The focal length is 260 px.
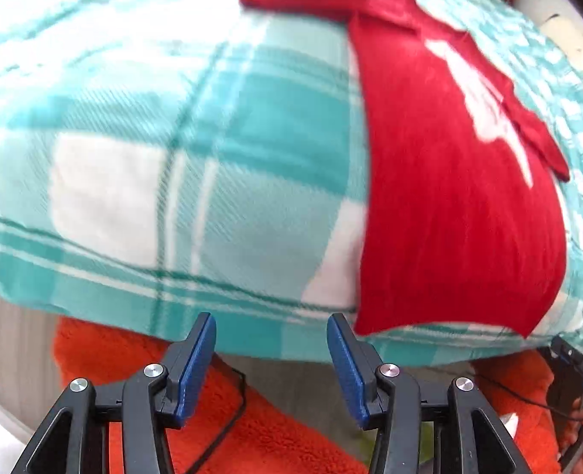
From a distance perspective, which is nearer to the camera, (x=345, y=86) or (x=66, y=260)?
(x=66, y=260)

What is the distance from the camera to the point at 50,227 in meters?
0.111

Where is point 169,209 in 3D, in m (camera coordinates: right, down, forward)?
(-0.062, -0.015, 0.126)

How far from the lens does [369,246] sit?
0.147 m

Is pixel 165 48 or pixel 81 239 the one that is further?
pixel 165 48

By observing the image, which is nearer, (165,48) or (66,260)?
(66,260)

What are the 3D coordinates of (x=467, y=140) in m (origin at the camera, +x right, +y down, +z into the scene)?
(0.142, -0.078, 0.169)

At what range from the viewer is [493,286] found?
166 millimetres

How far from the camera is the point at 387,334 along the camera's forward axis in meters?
0.195

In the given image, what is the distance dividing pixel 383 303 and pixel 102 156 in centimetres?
19.1

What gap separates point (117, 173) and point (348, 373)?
5.60 inches

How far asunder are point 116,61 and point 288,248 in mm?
179

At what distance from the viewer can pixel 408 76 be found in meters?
0.172

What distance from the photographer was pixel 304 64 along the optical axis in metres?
0.155

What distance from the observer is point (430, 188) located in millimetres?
149

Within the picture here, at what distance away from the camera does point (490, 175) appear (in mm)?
167

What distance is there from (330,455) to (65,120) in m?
0.290
